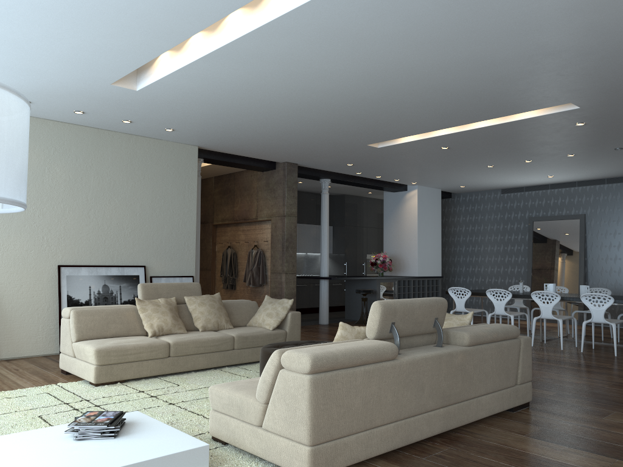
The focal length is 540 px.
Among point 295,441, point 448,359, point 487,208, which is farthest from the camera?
point 487,208

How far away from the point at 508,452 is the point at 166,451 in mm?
2119

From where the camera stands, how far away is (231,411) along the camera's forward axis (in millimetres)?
3382

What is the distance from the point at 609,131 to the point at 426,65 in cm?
373

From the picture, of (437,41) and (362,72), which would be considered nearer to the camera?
(437,41)

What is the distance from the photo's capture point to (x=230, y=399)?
11.1ft

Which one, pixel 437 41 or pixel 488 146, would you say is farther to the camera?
pixel 488 146

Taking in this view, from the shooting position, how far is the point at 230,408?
11.1 feet

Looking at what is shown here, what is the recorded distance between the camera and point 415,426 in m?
3.45

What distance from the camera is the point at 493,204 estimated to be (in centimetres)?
1279

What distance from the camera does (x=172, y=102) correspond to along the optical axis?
611 cm

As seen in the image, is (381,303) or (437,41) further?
(437,41)

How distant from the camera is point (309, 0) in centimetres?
372

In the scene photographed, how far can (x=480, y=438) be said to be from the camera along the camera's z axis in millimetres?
3708

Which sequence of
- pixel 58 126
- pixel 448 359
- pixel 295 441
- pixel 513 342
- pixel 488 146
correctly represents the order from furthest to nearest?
pixel 488 146, pixel 58 126, pixel 513 342, pixel 448 359, pixel 295 441

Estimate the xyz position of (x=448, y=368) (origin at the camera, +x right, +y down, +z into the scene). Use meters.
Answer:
(0.94, 0.93, 3.72)

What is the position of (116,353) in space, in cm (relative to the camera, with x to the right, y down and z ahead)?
(-186, 115, 514)

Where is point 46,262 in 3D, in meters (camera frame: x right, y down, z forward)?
(-3.35, 0.37, 6.82)

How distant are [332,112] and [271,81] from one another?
4.10ft

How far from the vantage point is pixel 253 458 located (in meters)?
3.20

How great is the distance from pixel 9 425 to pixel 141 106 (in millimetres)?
3776

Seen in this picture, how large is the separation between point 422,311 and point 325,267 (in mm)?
6915

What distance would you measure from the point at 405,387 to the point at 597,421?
1835 mm
